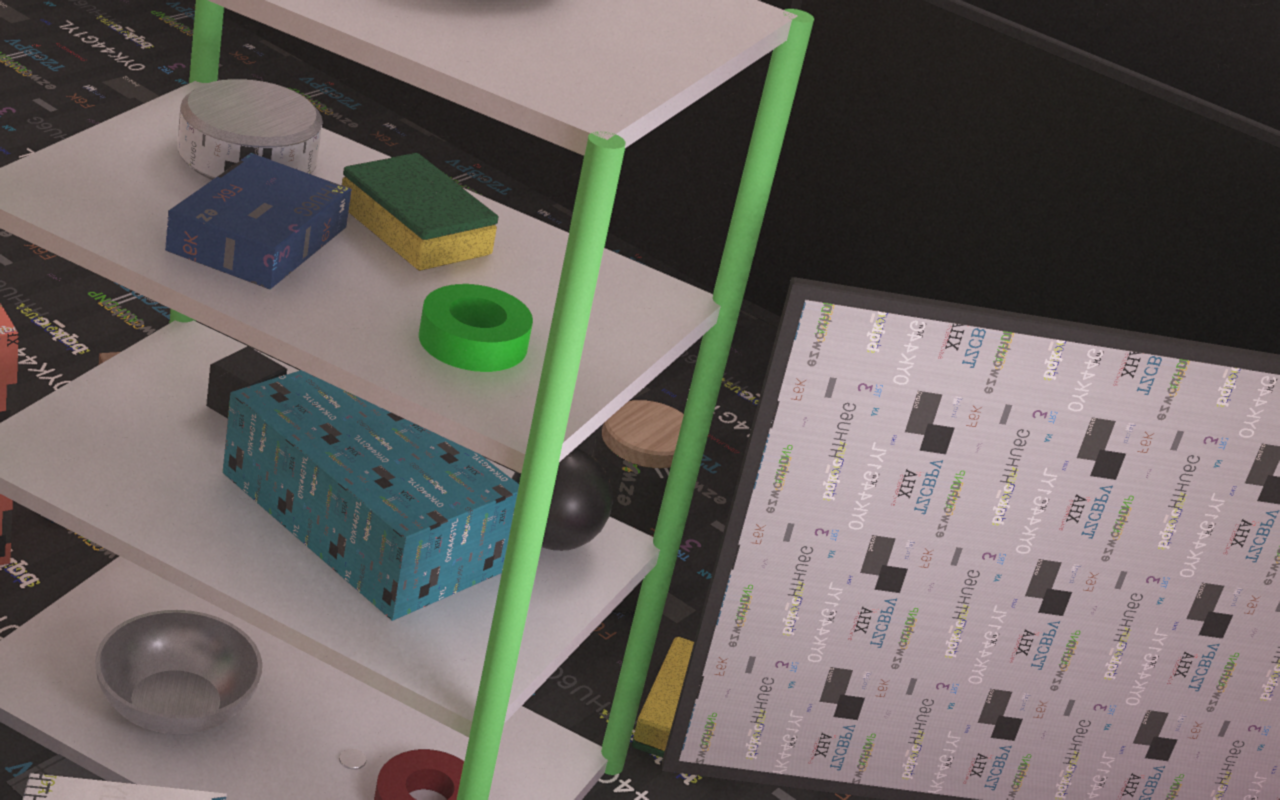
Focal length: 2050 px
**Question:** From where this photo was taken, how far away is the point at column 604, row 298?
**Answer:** 1.20 meters.

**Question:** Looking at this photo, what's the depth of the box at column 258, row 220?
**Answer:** 1.14 meters.

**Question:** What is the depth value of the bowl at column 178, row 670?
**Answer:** 1.40 meters.

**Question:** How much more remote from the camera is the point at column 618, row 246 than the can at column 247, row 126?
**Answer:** 0.85 meters.

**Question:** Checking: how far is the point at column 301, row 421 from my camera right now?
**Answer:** 1.25 meters.

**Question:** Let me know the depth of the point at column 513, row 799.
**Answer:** 1.37 meters.

